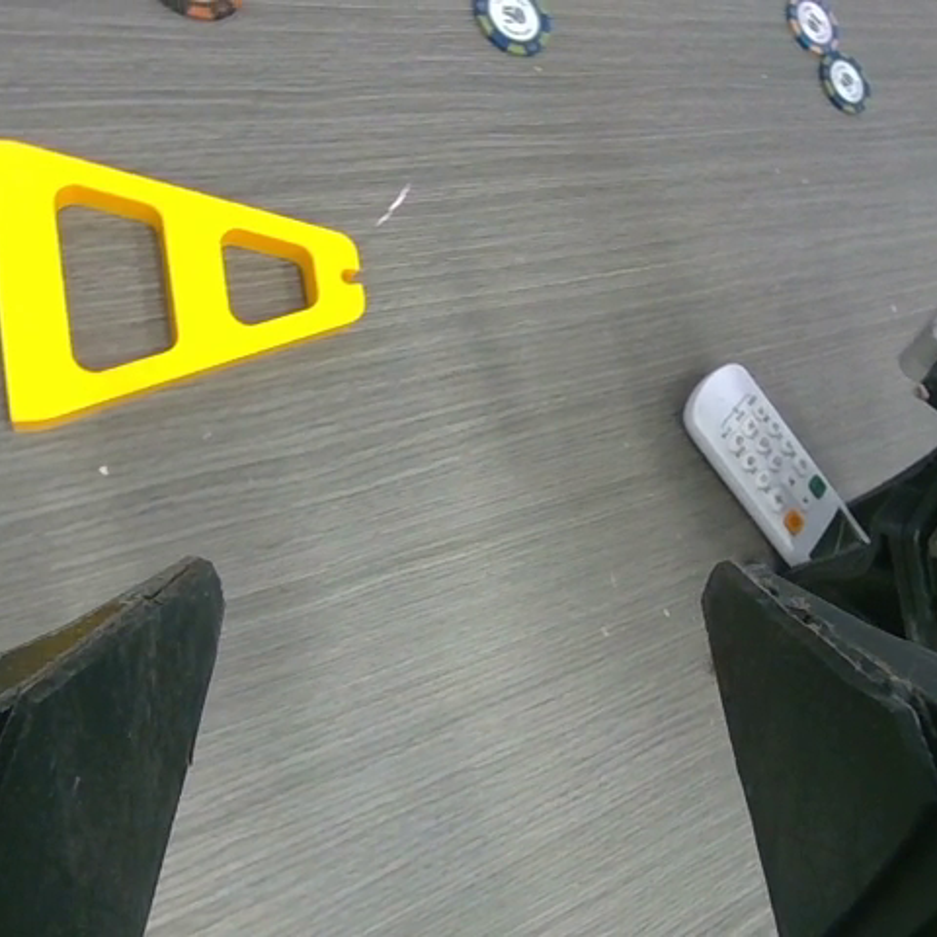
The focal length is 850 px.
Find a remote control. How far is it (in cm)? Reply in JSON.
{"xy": [742, 434], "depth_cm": 39.5}
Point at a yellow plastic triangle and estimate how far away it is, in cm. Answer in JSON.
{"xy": [40, 180], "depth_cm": 27.9}
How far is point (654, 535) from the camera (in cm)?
38.7
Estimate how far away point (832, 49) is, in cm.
51.0
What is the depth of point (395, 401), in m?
0.340
